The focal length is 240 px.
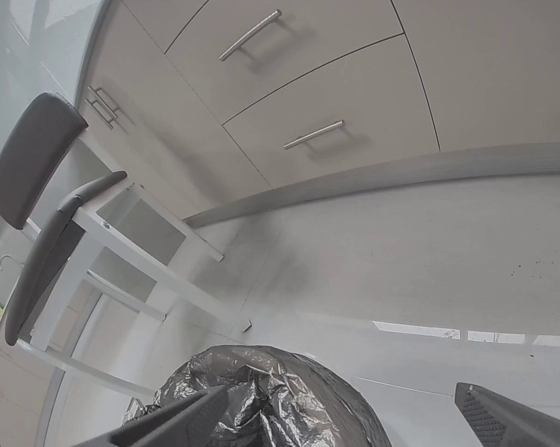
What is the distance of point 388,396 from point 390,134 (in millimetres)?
458

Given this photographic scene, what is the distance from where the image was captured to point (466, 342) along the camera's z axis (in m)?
0.24

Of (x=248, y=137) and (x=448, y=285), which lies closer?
(x=448, y=285)

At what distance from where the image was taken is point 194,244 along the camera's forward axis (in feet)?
3.81

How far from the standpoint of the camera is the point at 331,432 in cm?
8.7

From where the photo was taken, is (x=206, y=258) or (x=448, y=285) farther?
(x=206, y=258)

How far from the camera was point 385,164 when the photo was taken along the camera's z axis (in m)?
0.53

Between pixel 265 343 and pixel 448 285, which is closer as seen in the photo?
pixel 448 285

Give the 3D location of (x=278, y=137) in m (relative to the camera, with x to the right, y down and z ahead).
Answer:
(-0.007, -0.201, 0.567)

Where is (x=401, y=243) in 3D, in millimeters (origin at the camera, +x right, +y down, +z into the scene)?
(238, 35, 433)

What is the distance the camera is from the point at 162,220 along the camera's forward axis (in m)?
1.25

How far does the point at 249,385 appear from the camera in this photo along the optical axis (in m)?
0.13

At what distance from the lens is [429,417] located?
20.3 centimetres

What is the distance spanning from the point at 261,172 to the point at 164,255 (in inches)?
32.52

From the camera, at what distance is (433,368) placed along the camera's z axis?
245 mm

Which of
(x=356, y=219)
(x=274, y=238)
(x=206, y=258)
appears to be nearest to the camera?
(x=356, y=219)

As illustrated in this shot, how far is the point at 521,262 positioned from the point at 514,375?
182mm

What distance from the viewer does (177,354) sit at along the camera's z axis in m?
0.66

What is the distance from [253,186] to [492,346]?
69.4cm

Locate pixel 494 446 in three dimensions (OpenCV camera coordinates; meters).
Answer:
(0.063, 0.067, 0.034)

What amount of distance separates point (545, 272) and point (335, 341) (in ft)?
1.22

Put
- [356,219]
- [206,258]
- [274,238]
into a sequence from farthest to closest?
[206,258]
[274,238]
[356,219]

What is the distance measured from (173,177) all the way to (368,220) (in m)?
0.72
